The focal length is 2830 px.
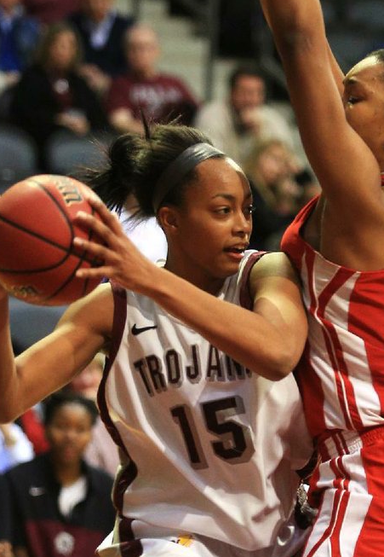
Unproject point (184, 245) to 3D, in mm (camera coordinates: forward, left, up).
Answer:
(6692, 18, 79)

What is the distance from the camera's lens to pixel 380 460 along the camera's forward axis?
252 inches

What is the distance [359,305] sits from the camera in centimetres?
642

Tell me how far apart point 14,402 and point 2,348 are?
17 cm

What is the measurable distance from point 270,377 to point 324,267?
388 millimetres

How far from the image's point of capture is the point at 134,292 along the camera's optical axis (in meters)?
6.47

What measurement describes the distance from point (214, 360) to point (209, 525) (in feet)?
1.28

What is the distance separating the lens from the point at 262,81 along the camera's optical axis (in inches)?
693

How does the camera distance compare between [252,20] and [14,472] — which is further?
[252,20]

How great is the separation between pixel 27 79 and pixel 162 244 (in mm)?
9113

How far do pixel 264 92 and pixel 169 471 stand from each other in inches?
490

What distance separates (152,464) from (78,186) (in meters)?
0.92

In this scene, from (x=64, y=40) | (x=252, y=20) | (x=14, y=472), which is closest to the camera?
(x=14, y=472)

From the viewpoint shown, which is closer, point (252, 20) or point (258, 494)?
point (258, 494)

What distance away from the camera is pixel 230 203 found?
653 centimetres

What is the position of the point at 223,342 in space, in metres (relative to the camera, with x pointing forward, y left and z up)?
(6.01, -0.07, -0.14)

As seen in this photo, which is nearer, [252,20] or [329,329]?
[329,329]

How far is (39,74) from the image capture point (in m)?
17.1

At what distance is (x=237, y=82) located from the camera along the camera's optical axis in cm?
1701

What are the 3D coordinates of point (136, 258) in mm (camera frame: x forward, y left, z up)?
(5770, 113, 40)

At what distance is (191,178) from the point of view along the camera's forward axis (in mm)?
6607

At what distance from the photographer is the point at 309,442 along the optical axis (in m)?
6.77

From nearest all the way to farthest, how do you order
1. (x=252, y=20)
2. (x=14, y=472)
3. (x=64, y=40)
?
(x=14, y=472), (x=64, y=40), (x=252, y=20)
